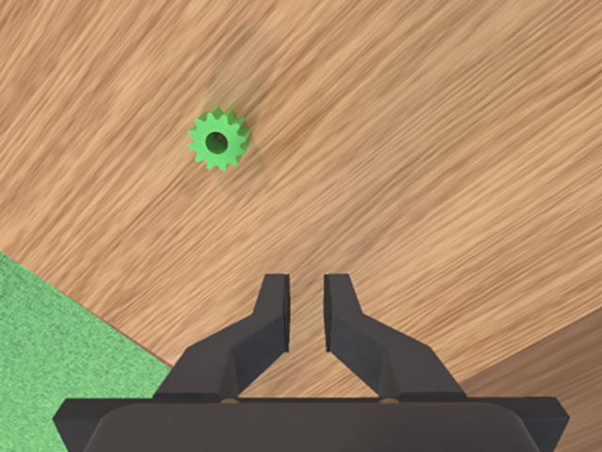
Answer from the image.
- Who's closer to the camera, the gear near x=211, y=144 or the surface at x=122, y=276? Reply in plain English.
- The gear near x=211, y=144.
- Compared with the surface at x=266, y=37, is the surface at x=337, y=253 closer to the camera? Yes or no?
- no
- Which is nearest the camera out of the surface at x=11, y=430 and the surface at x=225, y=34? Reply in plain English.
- It's the surface at x=225, y=34.
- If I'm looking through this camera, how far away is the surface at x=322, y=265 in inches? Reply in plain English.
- Close to 9.1 in.
